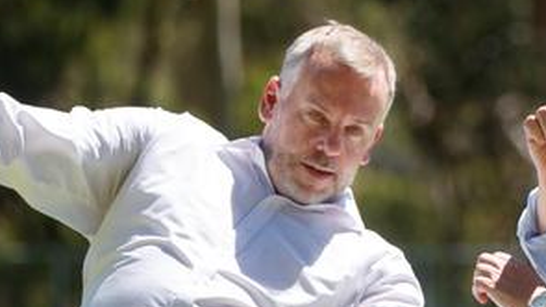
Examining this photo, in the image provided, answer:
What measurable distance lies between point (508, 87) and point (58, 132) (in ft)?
140

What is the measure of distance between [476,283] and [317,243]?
0.40 metres

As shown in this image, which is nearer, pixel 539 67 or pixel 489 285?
pixel 489 285

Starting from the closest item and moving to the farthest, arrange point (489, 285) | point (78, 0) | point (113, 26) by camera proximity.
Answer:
point (489, 285) → point (78, 0) → point (113, 26)

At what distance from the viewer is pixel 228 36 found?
5553 centimetres

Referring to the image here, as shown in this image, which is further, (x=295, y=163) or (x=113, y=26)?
(x=113, y=26)

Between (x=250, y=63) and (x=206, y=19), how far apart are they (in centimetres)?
951

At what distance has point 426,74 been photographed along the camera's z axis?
5294 cm

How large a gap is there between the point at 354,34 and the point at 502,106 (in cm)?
4269

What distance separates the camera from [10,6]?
45.9 meters

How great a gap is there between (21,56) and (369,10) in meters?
12.7

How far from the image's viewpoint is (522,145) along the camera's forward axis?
52973 millimetres

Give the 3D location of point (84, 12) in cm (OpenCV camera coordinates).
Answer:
(-203, -152, 4665)

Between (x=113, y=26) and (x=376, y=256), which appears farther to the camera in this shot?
(x=113, y=26)

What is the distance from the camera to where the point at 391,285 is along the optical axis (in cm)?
1042

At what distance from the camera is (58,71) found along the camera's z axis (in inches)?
1865

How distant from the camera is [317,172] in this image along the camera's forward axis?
10.5m

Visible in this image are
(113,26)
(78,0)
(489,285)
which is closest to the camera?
(489,285)

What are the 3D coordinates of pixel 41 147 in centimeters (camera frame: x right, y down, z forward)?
(-54, -2, 1016)

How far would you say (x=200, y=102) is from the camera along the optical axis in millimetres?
50971

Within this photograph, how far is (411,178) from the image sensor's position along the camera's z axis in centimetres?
5813

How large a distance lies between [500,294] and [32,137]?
3.84 ft

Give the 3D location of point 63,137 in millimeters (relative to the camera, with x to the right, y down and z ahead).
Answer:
(-490, -37, 10179)
